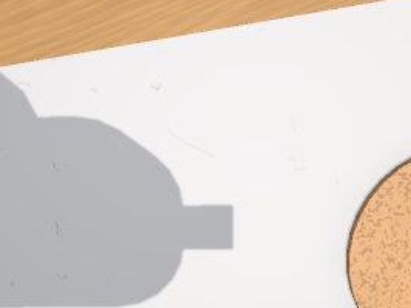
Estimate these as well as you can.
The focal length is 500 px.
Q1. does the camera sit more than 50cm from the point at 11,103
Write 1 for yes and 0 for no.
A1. 0

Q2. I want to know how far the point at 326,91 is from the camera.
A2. Roughly 21.6cm.

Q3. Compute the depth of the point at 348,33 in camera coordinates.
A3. About 21.4cm from the camera.

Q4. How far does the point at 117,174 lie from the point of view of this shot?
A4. Estimated at 21.5cm.

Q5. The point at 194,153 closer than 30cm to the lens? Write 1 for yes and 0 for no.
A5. 1

